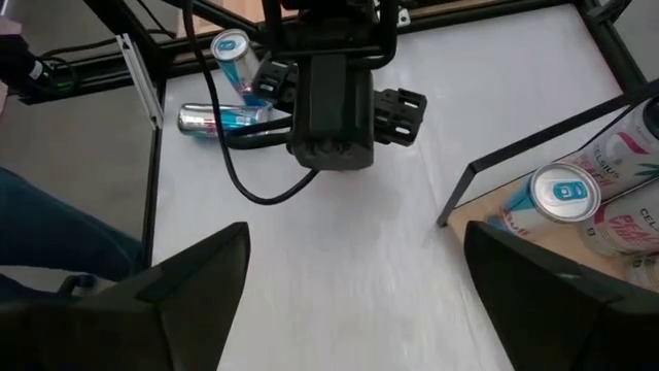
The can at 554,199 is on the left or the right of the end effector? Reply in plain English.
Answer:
Compared with the jaws, the can at 554,199 is off to the right.
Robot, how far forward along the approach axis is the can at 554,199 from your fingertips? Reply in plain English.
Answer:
The axial distance from the jaws to the can at 554,199 is 15.3 centimetres.
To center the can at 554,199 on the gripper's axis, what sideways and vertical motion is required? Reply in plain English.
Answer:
Aligning the claw with the can at 554,199 in the gripper frame takes 17.4 centimetres to the right and 5.0 centimetres down.
